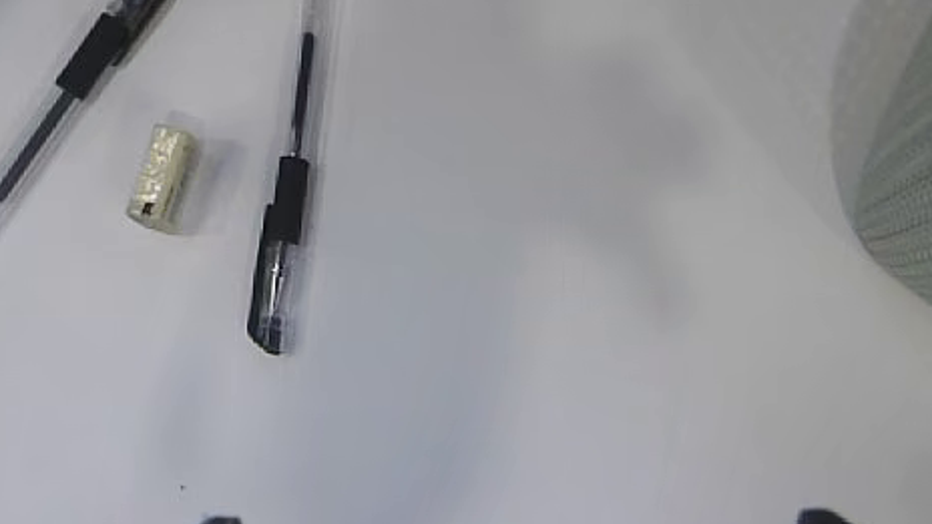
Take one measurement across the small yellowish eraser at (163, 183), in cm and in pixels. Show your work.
Physical span ≈ 3.4 cm
Opposite edges: (151, 227), (179, 129)
Span in pixels = √((179 - 151)² + (227 - 129)²) = 102 px
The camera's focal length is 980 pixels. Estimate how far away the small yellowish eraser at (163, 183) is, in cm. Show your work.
Distance from the camera = focal length · physical span / span in pixels = 980 · 3.4 / 102 = 32.7 cm
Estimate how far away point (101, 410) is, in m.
0.334
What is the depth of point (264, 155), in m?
0.347
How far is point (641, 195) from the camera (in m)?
0.358
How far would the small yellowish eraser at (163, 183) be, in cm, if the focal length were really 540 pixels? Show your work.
Distance from the camera = focal length · physical span / span in pixels = 540 · 3.4 / 102 = 18.0 cm
